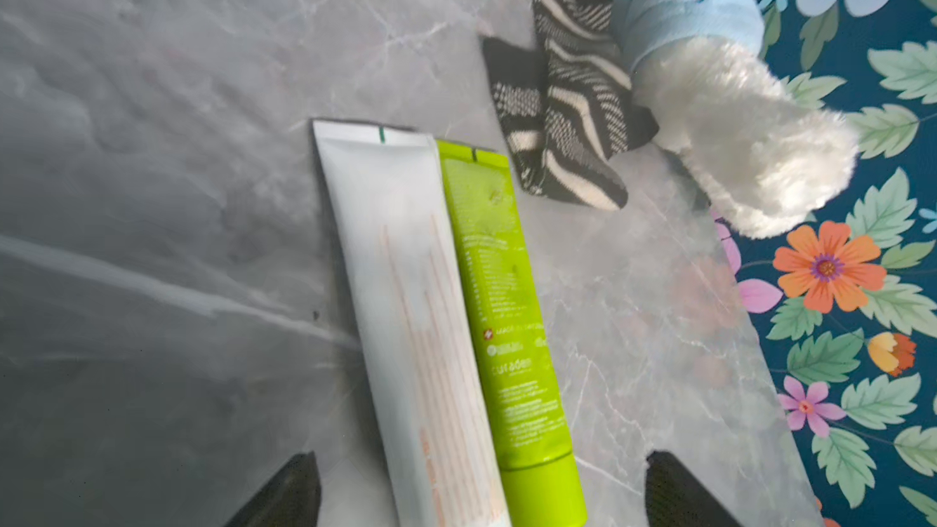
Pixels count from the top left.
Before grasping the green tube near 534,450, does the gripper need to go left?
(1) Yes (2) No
2
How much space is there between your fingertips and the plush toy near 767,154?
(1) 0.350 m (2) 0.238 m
2
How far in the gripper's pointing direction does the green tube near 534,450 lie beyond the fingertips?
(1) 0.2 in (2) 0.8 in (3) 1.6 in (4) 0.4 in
3
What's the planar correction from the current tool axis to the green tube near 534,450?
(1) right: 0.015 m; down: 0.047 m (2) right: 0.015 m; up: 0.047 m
1
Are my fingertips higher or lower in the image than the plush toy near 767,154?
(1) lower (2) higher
1
